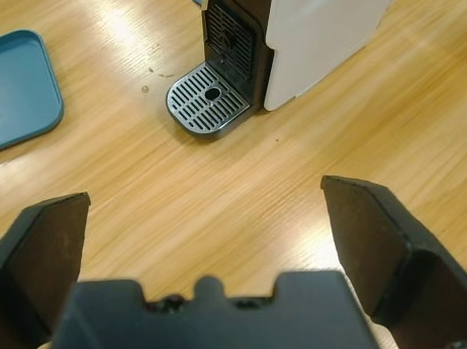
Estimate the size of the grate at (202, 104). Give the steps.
Real span ≈ 7.4 cm
Edge pixels: (182, 125), (225, 81)
Apparent span = √((225 - 182)² + (125 - 81)²) = 62 px
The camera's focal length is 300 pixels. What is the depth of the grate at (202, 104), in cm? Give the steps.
Depth = focal length × real span / apparent span = 300 × 7.4 / 62 = 35.8 cm
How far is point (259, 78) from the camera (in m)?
0.303
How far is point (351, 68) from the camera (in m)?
0.378
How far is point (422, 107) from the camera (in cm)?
35.7
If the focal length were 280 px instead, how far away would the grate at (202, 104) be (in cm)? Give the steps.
Depth = focal length × real span / apparent span = 280 × 7.4 / 62 = 33.4 cm
